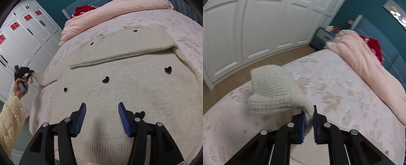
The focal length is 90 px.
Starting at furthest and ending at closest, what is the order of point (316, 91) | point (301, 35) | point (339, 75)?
point (301, 35), point (339, 75), point (316, 91)

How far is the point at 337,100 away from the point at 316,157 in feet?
0.759

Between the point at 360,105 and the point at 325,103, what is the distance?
23.3 centimetres

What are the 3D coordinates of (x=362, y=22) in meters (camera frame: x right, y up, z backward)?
(0.954, 1.029, -0.976)

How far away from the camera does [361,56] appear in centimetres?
58.3

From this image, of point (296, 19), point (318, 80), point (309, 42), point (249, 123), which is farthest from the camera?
point (309, 42)

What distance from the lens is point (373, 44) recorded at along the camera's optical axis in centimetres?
71.9

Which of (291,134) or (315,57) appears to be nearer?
(291,134)

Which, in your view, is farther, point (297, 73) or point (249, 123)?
point (297, 73)

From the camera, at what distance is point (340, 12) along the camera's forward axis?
47.87 inches

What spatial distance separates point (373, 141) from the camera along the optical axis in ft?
0.846

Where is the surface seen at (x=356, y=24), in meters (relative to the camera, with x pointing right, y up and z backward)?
(0.837, 0.986, -1.043)

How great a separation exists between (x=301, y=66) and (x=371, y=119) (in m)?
0.473

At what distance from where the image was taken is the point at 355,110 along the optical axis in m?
0.342

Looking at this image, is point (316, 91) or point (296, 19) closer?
point (316, 91)

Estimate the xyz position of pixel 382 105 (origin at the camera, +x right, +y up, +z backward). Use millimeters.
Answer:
(683, -193, -525)

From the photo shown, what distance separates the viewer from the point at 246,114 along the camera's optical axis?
17.5 centimetres

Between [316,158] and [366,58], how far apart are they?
75.6 centimetres

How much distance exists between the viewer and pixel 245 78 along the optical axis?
2.402ft

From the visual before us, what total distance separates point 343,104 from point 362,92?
249 mm

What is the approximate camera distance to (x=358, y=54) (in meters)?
0.590

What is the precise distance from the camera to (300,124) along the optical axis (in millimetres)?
76

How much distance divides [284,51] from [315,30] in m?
0.677
